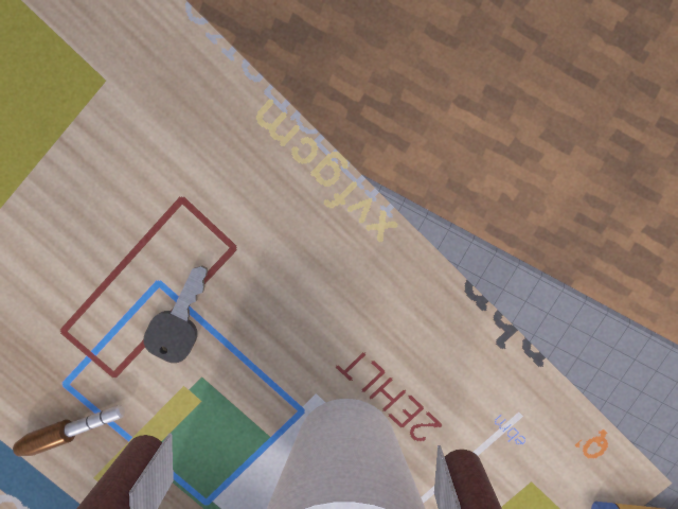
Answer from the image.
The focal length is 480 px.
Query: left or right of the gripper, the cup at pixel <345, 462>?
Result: Right.
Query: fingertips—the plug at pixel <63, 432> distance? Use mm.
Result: ~142 millimeters.
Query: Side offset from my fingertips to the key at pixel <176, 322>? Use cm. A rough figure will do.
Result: 7 centimeters to the left.
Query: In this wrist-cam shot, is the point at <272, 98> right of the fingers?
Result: Nope.
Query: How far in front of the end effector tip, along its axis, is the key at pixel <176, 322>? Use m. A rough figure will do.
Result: ~0.07 meters.
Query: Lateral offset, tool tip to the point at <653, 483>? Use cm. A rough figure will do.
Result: 17 centimeters to the right.
